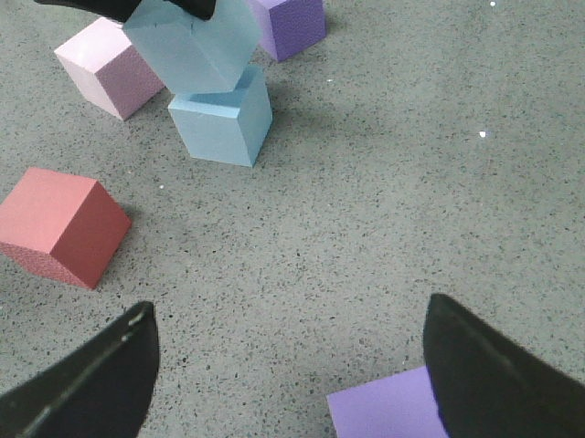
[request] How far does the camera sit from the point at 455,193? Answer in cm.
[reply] 35.2 centimetres
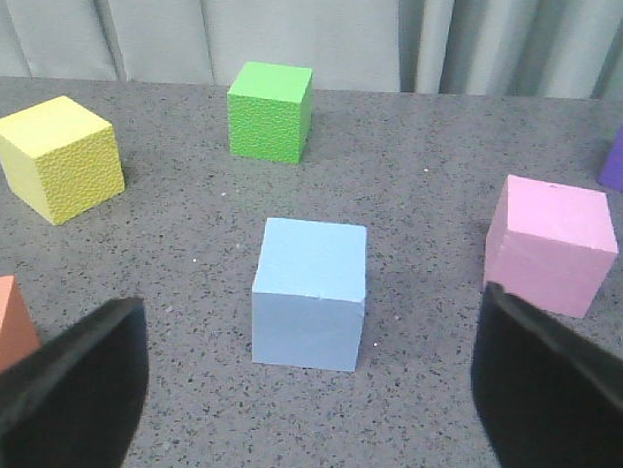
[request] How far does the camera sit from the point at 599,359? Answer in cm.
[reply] 8.1 centimetres
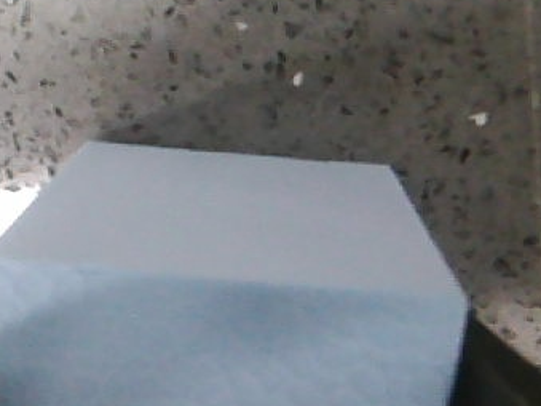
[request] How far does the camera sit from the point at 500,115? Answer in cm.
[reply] 15.1 centimetres
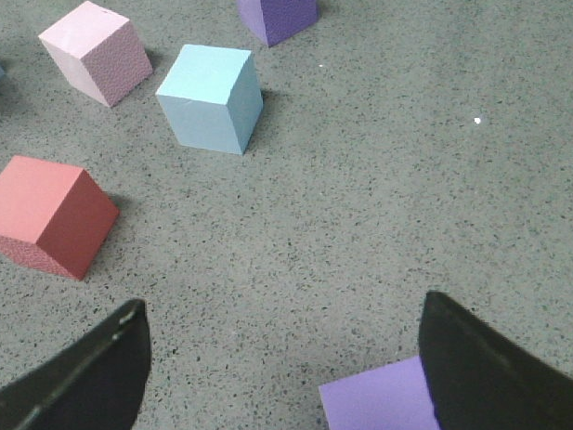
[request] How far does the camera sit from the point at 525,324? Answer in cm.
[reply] 29.1 centimetres
